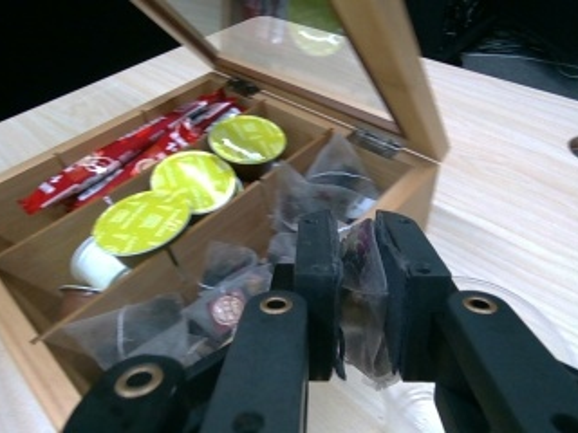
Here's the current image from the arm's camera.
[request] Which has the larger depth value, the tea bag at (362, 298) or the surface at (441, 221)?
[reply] the surface at (441, 221)
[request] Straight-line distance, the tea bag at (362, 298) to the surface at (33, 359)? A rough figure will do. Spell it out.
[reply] six inches
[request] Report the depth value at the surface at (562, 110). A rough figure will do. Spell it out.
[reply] sixteen inches
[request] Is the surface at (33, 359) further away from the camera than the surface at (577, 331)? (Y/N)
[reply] N
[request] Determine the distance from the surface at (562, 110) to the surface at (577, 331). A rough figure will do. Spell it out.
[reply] eleven inches
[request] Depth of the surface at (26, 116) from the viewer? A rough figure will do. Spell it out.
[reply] nineteen inches
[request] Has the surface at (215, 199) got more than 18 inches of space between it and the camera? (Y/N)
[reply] N
